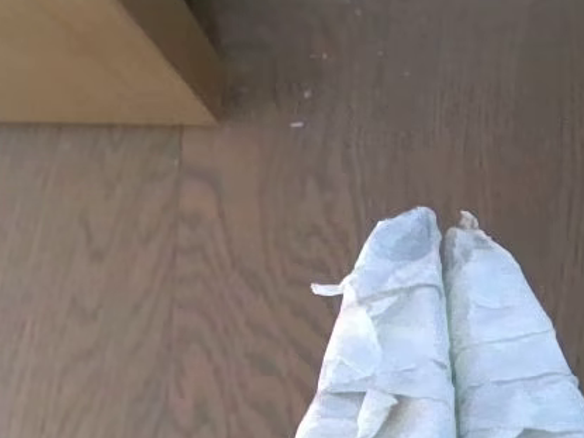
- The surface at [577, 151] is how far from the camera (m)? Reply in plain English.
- About 0.647 m.
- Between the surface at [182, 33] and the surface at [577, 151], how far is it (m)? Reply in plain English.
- The distance is about 0.297 m.
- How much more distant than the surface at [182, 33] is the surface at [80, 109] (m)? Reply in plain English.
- The gap is 0.090 m.
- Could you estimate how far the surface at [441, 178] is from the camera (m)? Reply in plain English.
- Close to 0.653 m.
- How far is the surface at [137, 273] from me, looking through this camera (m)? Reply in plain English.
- About 0.660 m from the camera.
